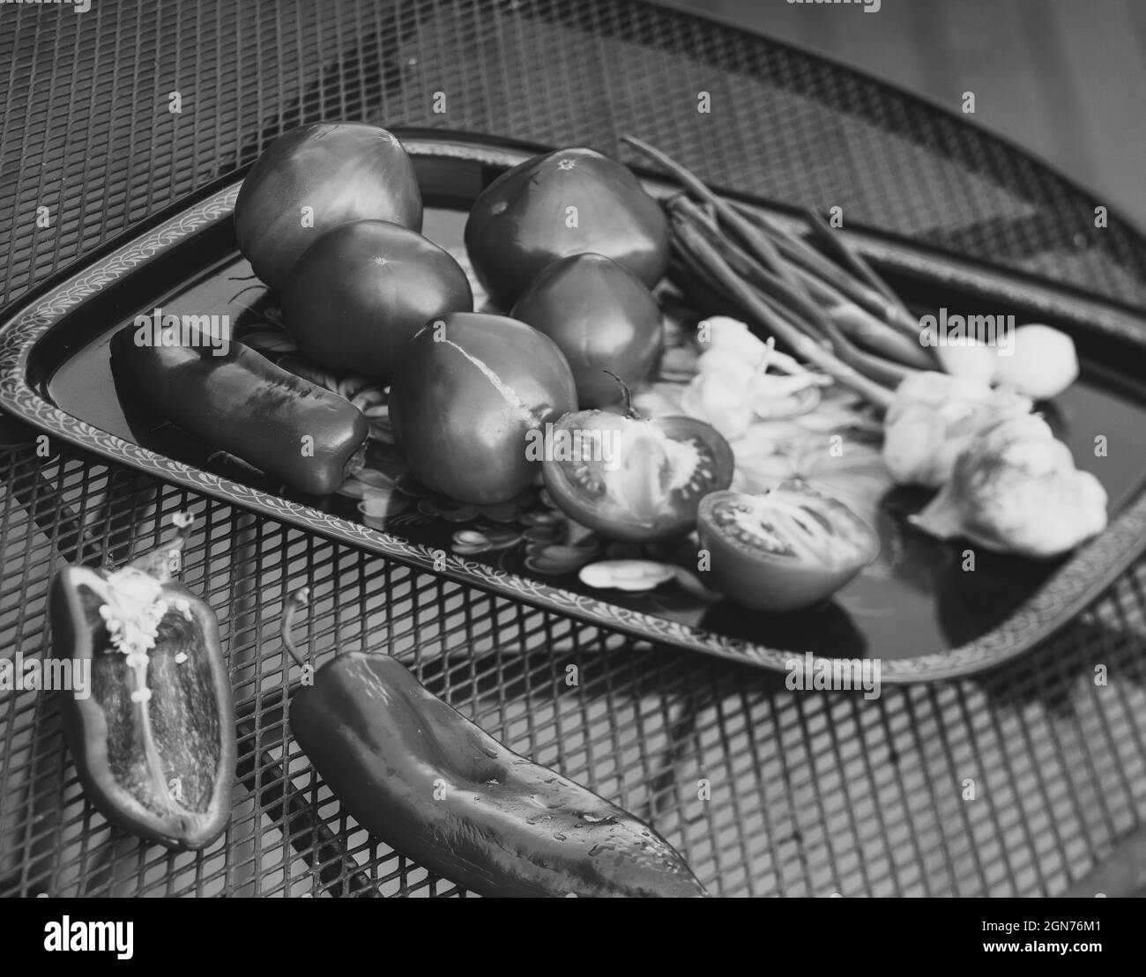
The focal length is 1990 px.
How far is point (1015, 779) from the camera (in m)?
0.705
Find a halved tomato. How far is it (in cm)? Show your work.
Position in the image: (635, 472)
Edges: (543, 472), (732, 472)
Span in the image = 732 - 543 = 189 px
True span ≈ 7.0 cm
Distance from the camera = focal length × true span / span in the image = 1990 × 7.0 / 189 = 73.7 cm
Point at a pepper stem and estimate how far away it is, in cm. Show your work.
Position in the image: (289, 623)
Edges: (294, 662), (297, 590)
Span in the image = √((297 - 294)² + (662 - 590)²) = 72 px
True span ≈ 2.6 cm
Distance from the camera = focal length × true span / span in the image = 1990 × 2.6 / 72 = 71.9 cm
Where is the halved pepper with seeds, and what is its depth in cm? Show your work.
Position in the image: (147, 698)
Edges: (119, 569), (179, 847)
Span in the image = √((179 - 119)² + (847 - 569)²) = 284 px
True span ≈ 9.7 cm
Distance from the camera = focal length × true span / span in the image = 1990 × 9.7 / 284 = 68.0 cm
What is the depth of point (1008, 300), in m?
0.867
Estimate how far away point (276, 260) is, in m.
0.808
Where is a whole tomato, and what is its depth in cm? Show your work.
Position in the image: (564, 220)
Edges: (465, 233), (663, 210)
Span in the image = √((663 - 465)² + (233 - 210)²) = 199 px
True span ≈ 8.1 cm
Distance from the camera = focal length × true span / span in the image = 1990 × 8.1 / 199 = 81.0 cm
